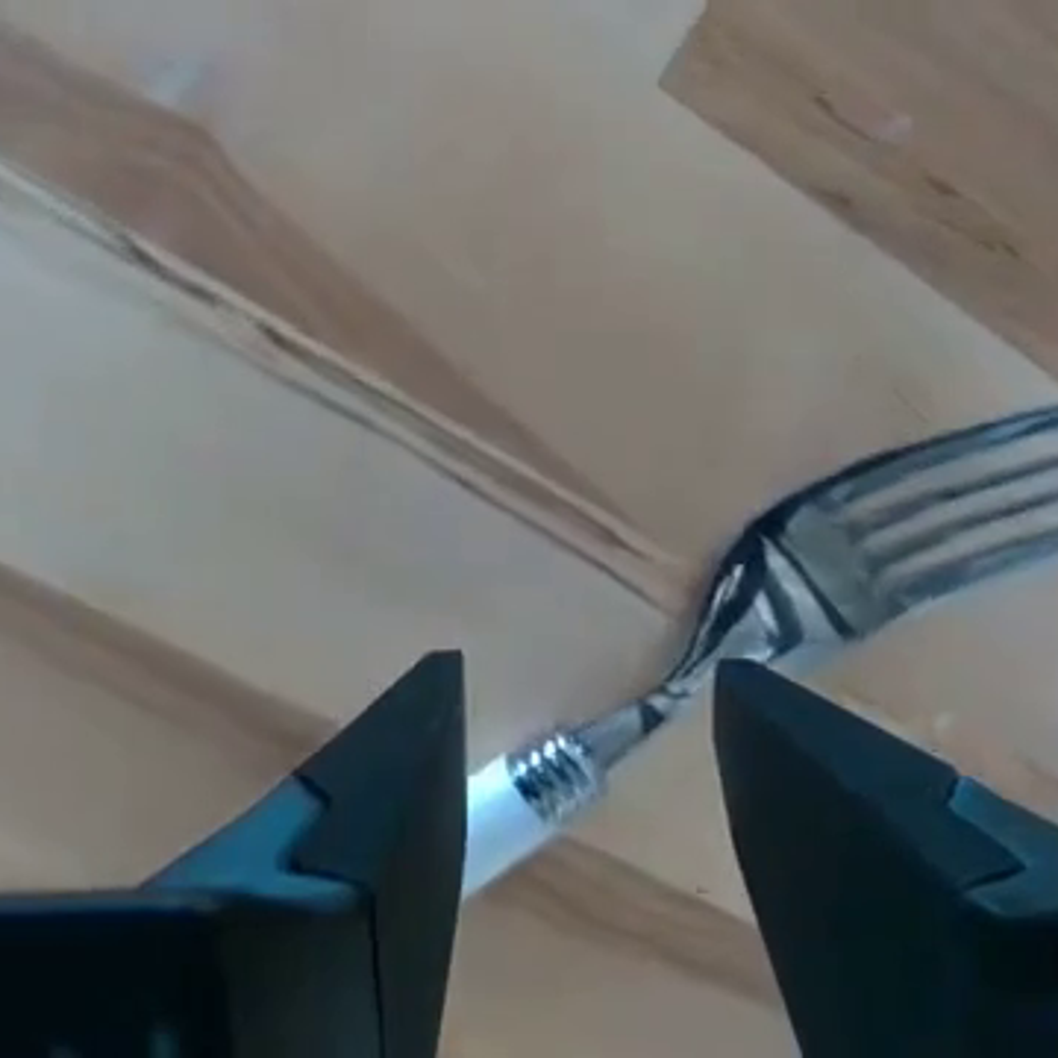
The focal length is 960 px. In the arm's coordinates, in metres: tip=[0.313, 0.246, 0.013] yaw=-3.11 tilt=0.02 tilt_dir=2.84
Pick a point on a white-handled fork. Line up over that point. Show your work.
White-handled fork: at (818, 601)
Where the gripper would land: (603, 625)
Gap right in the image ≈ 0.028 m
Gap up in the image ≈ 0.002 m
Image right, in the arm's axes = (cos(yaw), sin(yaw)) = (cos(-3.11), sin(-3.11)) = (-1.000, -0.032)
Image up, in the arm's axes = (-sin(yaw), cos(yaw)) = (0.032, -1.000)
Move = gap right × image right + gap up × image up = 0.028 × (-1.000, -0.032) + 0.002 × (0.032, -1.000) = (-0.028, -0.003) m
Goal = tip + move = (0.313, 0.246) + (-0.028, -0.003) = (0.285, 0.243) m
Distance to move = √((-0.028)² + (-0.003)²) = 0.028 m
Lined up already (within 0.02 m)? 0.028 ≥ 0.02, so no
